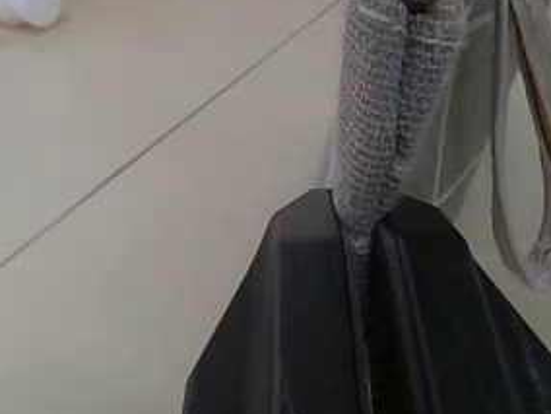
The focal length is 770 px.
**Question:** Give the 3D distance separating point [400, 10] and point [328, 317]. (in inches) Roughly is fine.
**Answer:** 1 inch.

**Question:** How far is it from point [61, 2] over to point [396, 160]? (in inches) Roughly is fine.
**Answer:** 17 inches.

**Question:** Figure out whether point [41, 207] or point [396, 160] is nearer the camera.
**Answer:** Point [396, 160].

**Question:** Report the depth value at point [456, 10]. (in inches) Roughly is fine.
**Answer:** 3 inches.

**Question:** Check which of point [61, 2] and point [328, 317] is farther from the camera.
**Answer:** Point [61, 2].

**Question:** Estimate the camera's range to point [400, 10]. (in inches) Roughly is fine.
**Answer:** 3 inches.

